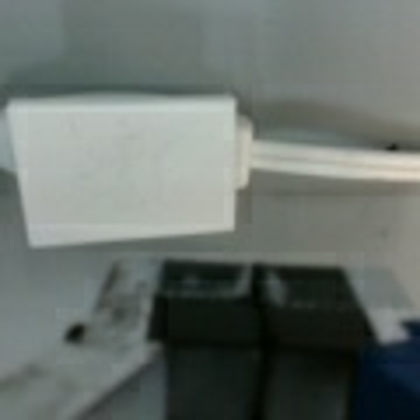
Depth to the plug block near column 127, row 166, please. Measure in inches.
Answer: 4.3 inches
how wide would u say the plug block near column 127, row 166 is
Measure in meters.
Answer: 0.030 meters
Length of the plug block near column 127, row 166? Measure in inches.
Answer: 1.9 inches
